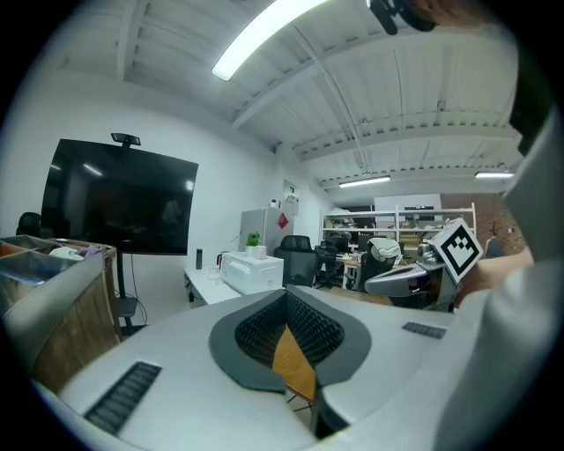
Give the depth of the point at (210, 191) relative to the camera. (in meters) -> 1.477 m
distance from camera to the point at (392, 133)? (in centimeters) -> 152.5 cm
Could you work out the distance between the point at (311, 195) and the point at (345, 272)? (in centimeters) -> 214.0 cm
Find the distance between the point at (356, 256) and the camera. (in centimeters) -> 258.0 cm
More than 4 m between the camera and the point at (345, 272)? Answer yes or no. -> no
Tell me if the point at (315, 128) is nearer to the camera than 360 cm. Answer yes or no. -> yes
